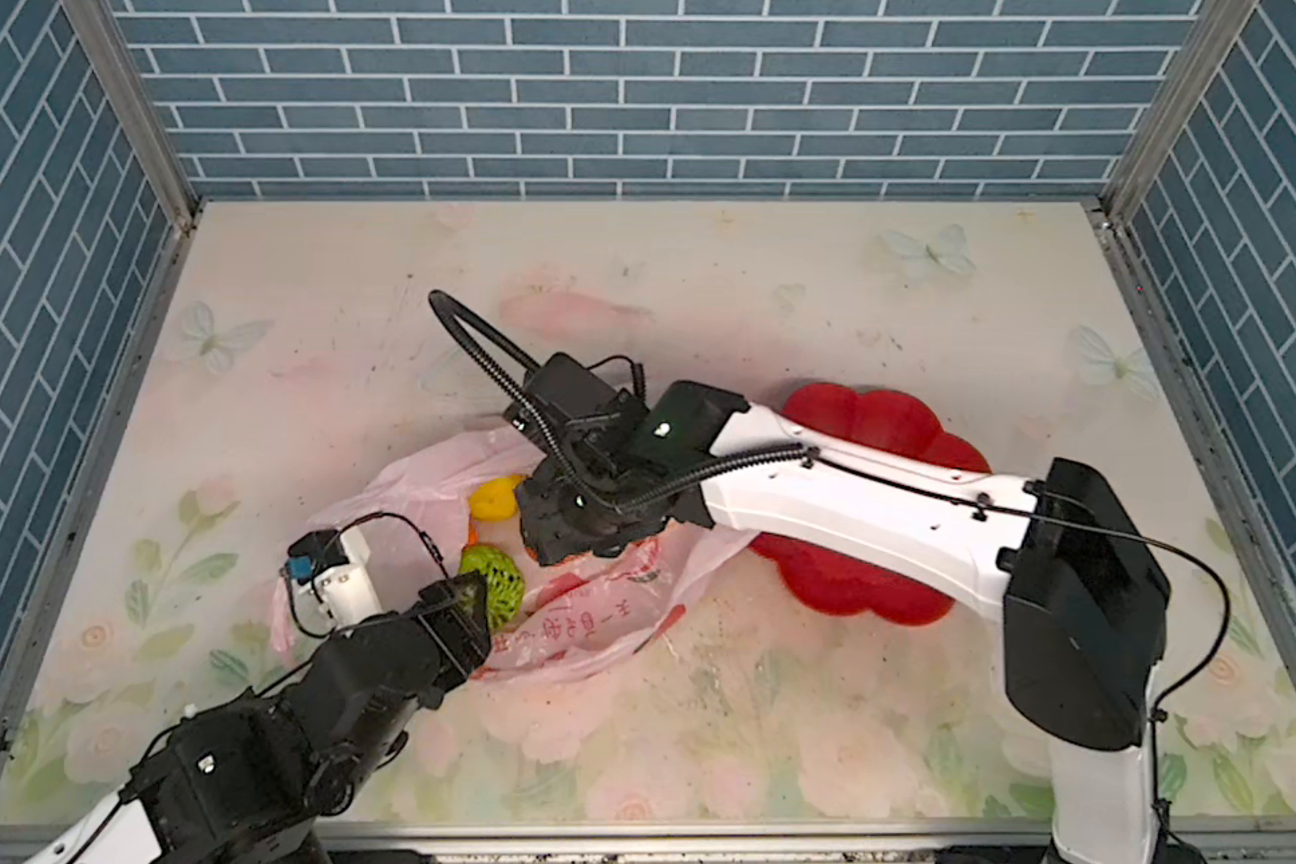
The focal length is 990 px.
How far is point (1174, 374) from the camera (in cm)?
113.1
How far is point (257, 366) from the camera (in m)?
1.085
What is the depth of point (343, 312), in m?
1.126
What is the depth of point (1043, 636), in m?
0.464
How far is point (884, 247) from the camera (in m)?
1.202
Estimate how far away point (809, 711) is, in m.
0.851
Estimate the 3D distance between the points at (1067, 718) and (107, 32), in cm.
107.1
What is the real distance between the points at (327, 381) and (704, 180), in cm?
51.4
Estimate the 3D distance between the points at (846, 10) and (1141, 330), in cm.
51.4
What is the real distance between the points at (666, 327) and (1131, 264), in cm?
61.0
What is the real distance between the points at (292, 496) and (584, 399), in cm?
46.6
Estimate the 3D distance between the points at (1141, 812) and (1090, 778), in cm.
5.7
